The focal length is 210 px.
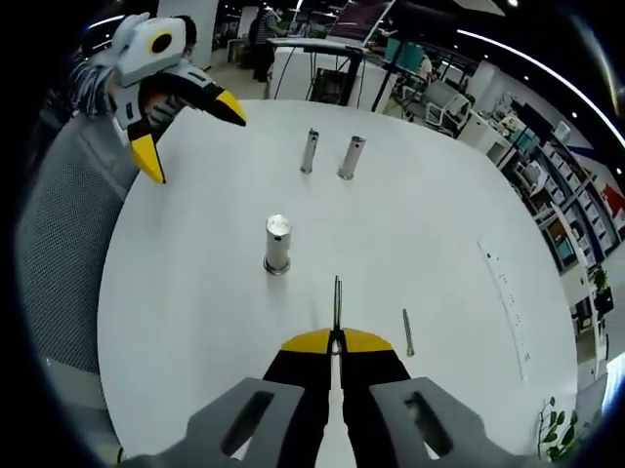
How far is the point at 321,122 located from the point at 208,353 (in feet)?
1.45

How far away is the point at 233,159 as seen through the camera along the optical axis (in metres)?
0.27

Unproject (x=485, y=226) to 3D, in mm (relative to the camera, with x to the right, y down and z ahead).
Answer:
(341, -26, 342)

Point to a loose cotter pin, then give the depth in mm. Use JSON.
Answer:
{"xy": [407, 331], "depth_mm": 189}

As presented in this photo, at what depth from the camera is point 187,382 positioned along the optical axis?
0.12 metres

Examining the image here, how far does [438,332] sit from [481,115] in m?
5.06

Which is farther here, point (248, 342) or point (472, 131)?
point (472, 131)

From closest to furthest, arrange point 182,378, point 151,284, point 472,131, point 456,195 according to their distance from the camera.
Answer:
1. point 182,378
2. point 151,284
3. point 456,195
4. point 472,131

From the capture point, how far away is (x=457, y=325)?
0.672ft

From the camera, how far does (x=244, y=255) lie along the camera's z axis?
19.6cm

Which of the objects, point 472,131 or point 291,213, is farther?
point 472,131

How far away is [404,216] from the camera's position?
283 mm

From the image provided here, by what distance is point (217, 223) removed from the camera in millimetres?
208

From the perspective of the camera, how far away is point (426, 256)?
251 millimetres

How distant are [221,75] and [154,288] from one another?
433.7 cm

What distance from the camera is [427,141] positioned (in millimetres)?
496

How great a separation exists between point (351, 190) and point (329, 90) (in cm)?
252.2

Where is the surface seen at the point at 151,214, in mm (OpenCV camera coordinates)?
(-217, -31, 191)

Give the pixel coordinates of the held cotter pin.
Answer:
(336,302)
